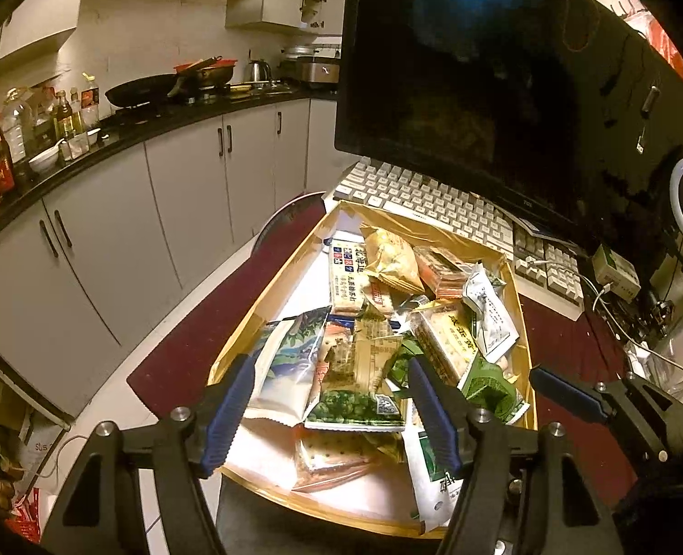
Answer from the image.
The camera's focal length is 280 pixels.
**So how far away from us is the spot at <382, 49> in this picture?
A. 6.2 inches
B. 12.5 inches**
B

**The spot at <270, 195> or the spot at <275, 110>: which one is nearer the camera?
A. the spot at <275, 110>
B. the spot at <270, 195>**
A

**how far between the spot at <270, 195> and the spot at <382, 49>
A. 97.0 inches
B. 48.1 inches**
B

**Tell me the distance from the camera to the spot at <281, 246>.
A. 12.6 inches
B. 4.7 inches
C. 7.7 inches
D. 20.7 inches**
A

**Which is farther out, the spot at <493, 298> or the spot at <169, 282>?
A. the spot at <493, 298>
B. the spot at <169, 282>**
B

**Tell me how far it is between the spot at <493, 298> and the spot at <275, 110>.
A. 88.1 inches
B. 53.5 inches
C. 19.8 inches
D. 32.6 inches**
B

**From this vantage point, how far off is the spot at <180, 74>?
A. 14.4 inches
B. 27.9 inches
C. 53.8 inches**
B

